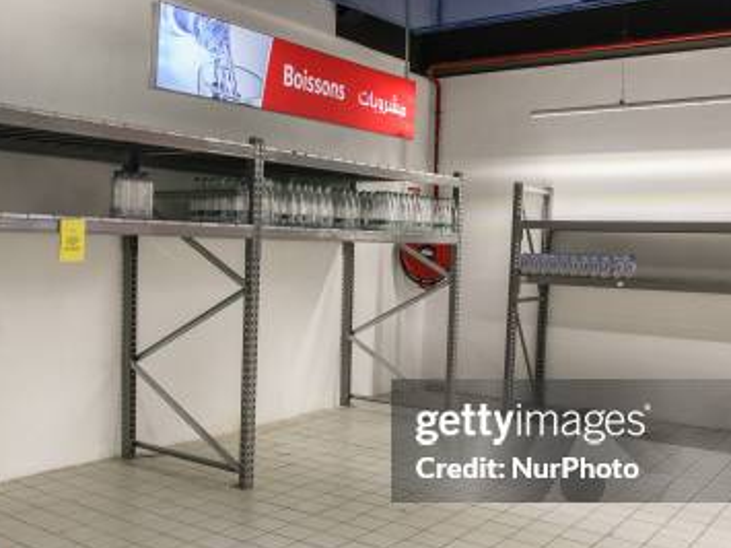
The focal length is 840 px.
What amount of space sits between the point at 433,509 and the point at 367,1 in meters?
3.01

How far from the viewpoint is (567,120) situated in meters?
7.50

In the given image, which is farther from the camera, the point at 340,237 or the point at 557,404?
the point at 557,404

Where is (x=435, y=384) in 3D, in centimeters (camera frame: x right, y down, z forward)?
(65, 105, 806)

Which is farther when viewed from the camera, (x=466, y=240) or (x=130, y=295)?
(x=466, y=240)

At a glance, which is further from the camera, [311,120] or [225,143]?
[311,120]

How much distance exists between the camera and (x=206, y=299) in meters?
5.71

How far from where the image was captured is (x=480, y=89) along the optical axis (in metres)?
7.94

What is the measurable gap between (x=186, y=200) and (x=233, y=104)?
0.80 m

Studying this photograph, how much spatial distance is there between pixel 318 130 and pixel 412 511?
131 inches

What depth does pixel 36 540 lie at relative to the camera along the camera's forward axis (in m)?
3.64

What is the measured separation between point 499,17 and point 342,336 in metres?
2.82

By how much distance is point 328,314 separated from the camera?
697 cm

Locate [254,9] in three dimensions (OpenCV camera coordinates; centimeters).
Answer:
(-79, -187, 597)

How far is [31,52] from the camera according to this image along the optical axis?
14.7 ft

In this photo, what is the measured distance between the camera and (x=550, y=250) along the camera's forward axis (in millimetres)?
7553

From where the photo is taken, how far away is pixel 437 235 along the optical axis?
20.6 feet

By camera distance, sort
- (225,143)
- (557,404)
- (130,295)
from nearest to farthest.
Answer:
(225,143) < (130,295) < (557,404)

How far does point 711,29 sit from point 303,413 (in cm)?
428

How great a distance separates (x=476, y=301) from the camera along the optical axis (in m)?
7.98

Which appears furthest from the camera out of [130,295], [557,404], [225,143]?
[557,404]

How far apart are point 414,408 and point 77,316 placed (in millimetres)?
3262

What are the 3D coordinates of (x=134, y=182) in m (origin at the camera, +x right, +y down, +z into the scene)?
(-1.16, -0.46, 4.16)
